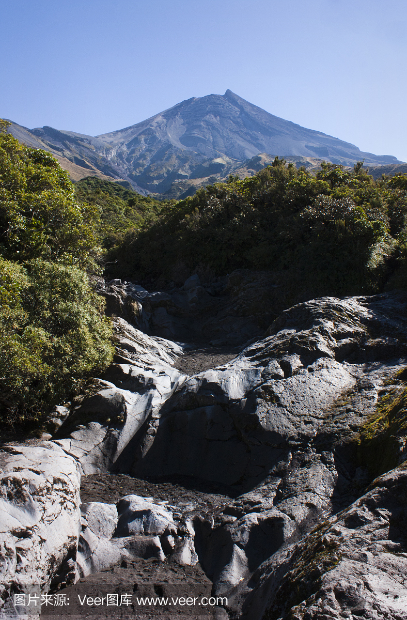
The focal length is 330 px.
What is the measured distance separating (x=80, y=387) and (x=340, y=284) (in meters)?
10.7

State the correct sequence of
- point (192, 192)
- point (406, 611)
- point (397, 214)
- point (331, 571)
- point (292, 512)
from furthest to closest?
point (192, 192) > point (397, 214) > point (292, 512) > point (331, 571) > point (406, 611)

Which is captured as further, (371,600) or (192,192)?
(192,192)

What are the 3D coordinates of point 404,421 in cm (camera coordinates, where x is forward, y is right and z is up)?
(487, 293, -162)

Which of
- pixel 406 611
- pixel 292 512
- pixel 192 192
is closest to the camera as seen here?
pixel 406 611

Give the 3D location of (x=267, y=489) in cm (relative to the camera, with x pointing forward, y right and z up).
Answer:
(553, 106, -297)

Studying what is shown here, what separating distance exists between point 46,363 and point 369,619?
7.17 m

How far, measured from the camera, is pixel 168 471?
7016 mm

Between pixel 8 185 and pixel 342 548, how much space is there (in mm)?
12145

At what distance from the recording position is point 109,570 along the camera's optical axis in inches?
185

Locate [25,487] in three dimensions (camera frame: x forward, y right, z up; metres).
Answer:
(4.82, -2.57, -2.57)

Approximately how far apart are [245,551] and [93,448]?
4.15 meters

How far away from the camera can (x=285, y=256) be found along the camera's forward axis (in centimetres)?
1612

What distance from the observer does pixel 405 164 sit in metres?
51.2

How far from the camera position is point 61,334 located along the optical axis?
28.3 feet

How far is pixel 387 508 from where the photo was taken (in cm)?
344

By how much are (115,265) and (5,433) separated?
1659cm

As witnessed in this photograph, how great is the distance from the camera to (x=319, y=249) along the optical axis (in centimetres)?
1470

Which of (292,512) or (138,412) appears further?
(138,412)

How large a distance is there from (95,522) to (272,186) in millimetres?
17224

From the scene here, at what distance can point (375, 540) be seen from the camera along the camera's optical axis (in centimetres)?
315

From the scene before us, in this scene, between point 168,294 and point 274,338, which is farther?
point 168,294

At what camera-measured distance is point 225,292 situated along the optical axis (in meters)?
16.9
